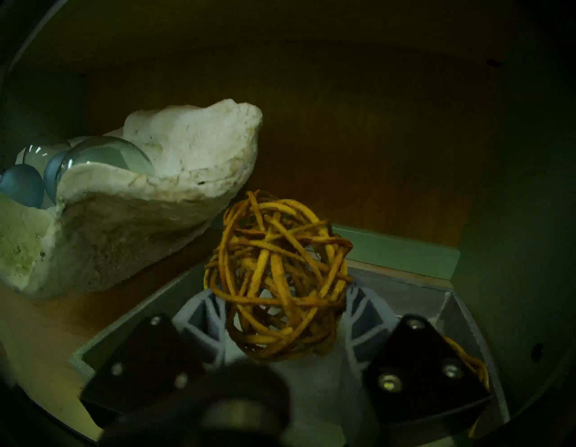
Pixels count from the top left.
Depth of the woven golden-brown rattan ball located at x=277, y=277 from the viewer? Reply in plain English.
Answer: The depth is 0.093 meters.
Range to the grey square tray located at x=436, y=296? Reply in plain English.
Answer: I'd say 0.220 meters.
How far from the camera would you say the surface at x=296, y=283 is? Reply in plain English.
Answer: Looks like 0.105 meters.
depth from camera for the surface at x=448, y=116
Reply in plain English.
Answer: It's roughly 0.280 meters from the lens.
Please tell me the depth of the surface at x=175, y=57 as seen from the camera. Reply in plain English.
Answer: That's 0.371 meters.
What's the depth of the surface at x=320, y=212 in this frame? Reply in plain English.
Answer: That's 0.381 meters.
